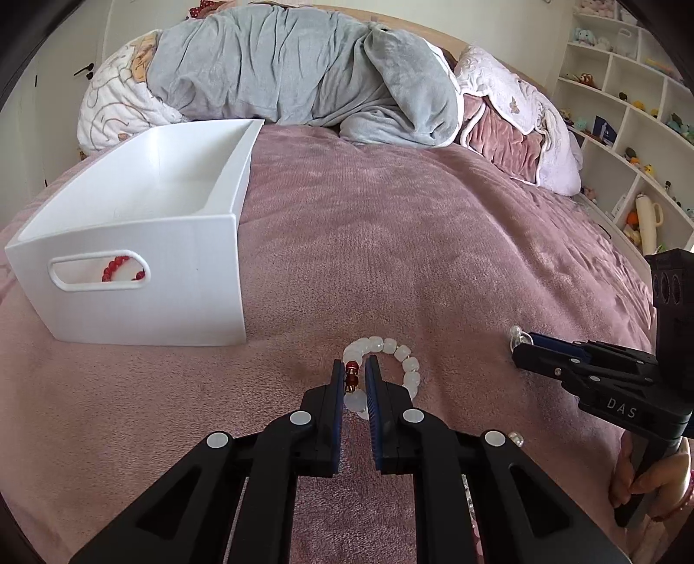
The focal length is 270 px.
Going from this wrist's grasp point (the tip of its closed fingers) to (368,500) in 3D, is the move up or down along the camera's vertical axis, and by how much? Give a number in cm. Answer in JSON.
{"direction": "down", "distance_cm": 6.6}

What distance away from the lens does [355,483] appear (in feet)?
0.366

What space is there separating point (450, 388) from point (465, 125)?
30.55 inches

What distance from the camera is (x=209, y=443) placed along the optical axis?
63mm

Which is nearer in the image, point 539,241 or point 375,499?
point 375,499

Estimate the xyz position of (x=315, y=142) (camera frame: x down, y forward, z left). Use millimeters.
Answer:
(-328, 487, 71)

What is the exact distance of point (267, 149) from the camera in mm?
432

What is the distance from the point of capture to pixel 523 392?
0.150 meters

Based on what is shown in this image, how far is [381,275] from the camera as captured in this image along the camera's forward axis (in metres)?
0.216

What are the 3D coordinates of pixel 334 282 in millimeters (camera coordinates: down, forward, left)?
(-13, 206, 12)

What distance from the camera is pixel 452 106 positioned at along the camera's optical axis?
45.9 cm

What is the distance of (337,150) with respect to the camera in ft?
1.447

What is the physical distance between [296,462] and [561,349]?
0.636 feet

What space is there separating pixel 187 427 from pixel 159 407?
2.4 centimetres

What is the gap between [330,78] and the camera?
1.628ft

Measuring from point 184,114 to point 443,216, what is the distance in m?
0.716

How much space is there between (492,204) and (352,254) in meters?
0.273

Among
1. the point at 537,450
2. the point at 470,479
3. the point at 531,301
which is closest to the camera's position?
the point at 470,479

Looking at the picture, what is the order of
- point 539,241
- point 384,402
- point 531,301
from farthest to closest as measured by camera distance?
point 539,241 → point 531,301 → point 384,402

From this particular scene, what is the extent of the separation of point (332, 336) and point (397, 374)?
0.049 m

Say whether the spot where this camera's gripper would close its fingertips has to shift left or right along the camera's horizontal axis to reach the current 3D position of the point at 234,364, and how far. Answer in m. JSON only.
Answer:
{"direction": "left", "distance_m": 0.073}

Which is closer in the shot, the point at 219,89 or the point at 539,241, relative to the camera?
the point at 539,241

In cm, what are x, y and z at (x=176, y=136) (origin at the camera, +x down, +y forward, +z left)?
(-22.8, 26.0, 24.1)

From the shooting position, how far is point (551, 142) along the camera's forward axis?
0.661m

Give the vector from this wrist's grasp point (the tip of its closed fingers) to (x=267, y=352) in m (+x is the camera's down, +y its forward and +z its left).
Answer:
(-0.001, 0.032, 0.052)

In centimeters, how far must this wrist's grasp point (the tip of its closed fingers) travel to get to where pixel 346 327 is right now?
5.2

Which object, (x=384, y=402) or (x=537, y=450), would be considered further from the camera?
(x=537, y=450)
